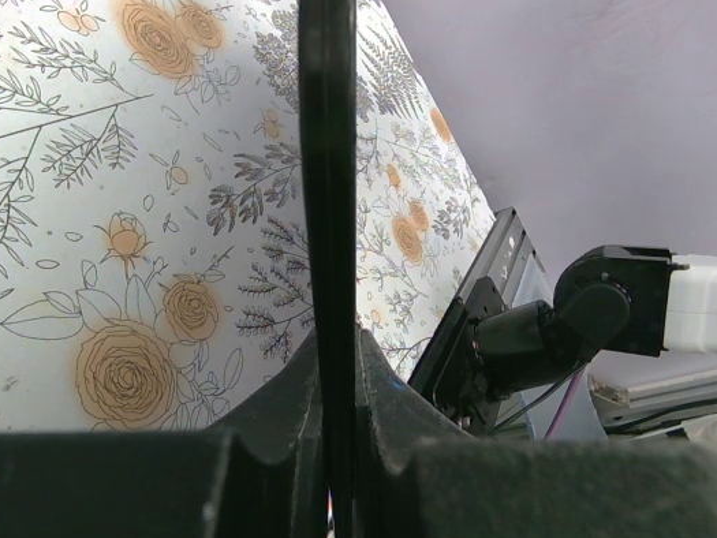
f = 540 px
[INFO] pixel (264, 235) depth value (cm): 27.6
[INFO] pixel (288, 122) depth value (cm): 33.4
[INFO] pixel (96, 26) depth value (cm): 23.4
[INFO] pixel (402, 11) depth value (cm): 61.3
